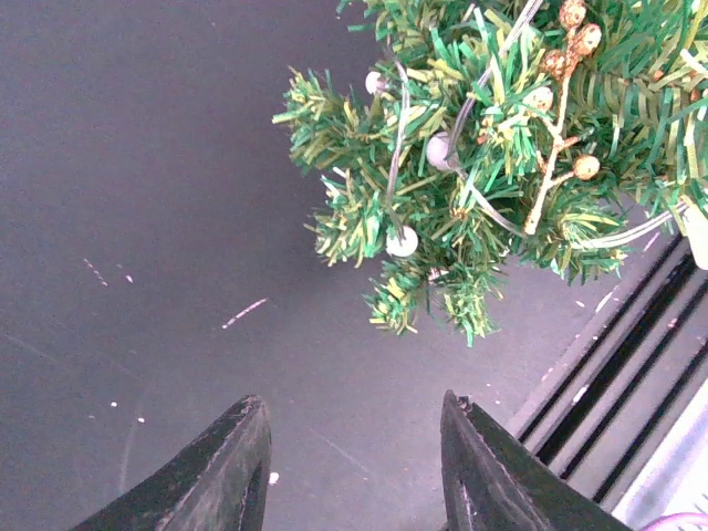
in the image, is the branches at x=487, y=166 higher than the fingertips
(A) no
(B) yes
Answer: (B)
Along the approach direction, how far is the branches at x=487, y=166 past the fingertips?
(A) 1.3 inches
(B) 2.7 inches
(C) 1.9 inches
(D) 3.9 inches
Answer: (B)
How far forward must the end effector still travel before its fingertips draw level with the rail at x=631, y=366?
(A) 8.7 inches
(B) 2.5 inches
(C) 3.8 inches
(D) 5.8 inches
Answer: (A)
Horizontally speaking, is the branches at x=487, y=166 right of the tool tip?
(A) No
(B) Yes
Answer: (B)
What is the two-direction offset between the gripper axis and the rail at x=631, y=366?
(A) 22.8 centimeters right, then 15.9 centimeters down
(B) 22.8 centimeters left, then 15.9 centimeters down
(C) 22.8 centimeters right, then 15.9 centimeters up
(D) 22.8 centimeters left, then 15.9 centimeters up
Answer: (A)
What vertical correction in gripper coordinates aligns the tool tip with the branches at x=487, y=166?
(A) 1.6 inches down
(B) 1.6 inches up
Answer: (B)
